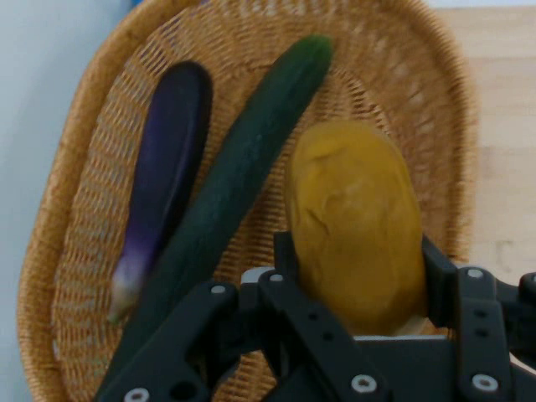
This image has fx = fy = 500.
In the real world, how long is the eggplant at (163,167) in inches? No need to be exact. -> Around 7 inches long.
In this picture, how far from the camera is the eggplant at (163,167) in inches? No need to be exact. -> About 14 inches.
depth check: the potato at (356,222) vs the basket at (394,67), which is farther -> The basket, it's more distant.
